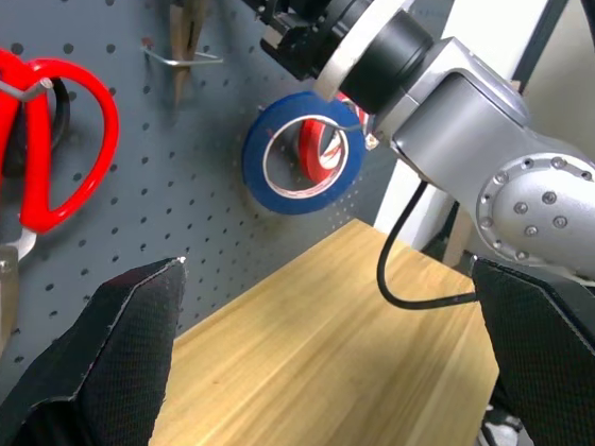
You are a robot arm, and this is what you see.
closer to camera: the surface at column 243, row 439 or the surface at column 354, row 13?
the surface at column 354, row 13

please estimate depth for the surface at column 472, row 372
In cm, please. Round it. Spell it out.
forty-three centimetres

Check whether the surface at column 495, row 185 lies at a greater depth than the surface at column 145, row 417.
yes

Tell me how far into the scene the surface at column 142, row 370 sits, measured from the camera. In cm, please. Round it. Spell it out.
seven centimetres

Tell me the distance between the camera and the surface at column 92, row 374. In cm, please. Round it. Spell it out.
six centimetres

